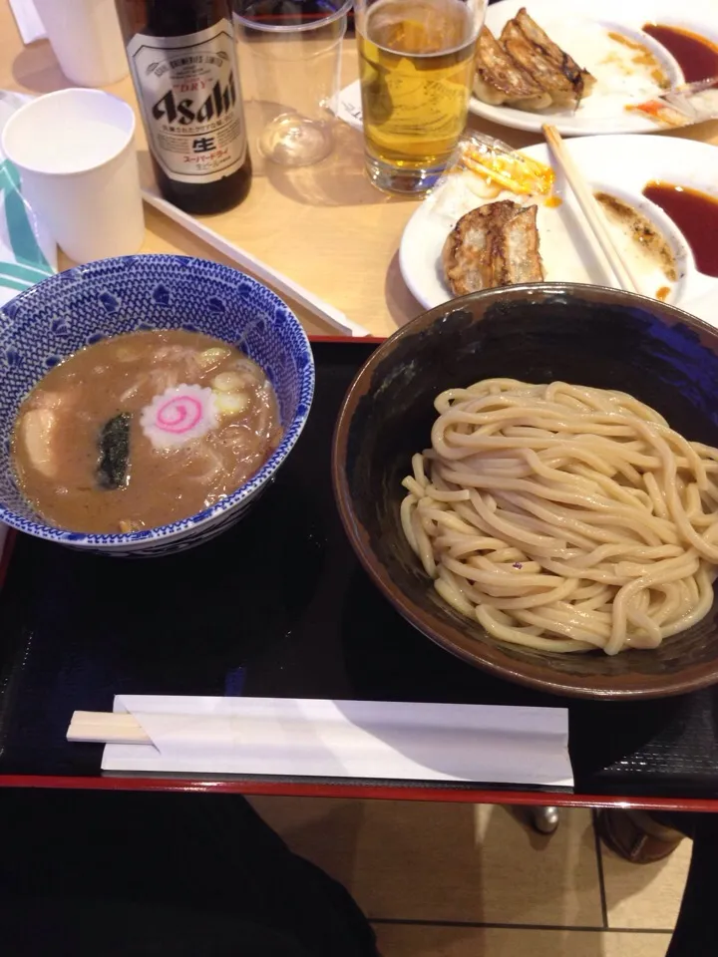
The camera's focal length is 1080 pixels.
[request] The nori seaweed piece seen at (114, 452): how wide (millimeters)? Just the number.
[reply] 14
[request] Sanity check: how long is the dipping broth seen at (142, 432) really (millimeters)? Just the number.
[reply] 127
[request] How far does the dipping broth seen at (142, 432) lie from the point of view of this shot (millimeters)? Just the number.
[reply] 512
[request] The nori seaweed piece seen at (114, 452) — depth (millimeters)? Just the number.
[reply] 504
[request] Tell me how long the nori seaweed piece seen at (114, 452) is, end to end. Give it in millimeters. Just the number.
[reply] 37
